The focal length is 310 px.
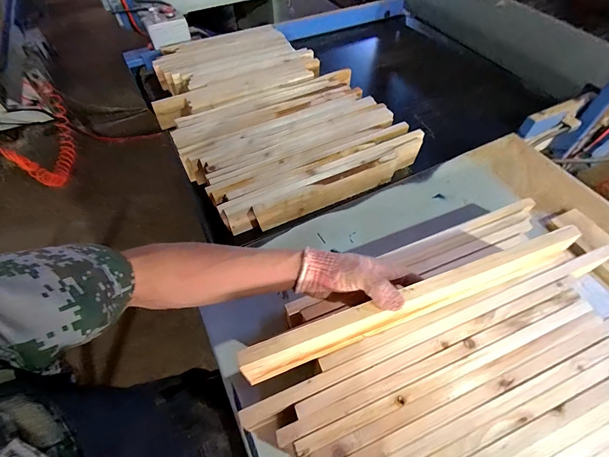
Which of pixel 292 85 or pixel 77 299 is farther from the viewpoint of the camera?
pixel 292 85

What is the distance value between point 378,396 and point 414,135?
1.942 ft

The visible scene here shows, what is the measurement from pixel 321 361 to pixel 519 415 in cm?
26.6

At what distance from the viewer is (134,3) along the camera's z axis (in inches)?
58.64

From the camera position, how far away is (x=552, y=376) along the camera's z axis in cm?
43.6

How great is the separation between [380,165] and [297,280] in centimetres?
40.4

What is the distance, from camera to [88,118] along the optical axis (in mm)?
2262

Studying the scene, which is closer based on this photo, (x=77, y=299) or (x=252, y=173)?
(x=77, y=299)

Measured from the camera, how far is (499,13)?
1016 mm

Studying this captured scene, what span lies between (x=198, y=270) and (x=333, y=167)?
1.355ft

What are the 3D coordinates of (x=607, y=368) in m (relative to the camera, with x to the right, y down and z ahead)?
(0.429, 0.198, 0.442)

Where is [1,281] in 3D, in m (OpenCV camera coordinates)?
(-0.246, 0.043, 0.254)

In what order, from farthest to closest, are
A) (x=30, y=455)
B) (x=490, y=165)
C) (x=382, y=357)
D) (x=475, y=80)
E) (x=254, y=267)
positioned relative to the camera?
(x=475, y=80) > (x=490, y=165) > (x=382, y=357) > (x=254, y=267) > (x=30, y=455)

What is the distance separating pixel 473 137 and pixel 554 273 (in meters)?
0.642

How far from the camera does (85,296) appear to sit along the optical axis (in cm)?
29.4

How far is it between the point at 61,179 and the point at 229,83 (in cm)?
163.2

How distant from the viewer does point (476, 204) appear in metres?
0.714

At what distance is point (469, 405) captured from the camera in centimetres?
41.5

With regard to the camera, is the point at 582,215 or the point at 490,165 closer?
the point at 582,215

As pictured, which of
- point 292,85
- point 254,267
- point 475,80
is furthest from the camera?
point 475,80

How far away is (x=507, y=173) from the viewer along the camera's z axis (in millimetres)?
760

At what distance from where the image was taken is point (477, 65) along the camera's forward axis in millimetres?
1007

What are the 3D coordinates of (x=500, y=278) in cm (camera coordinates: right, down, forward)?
(29.0, 7.4, 46.1)
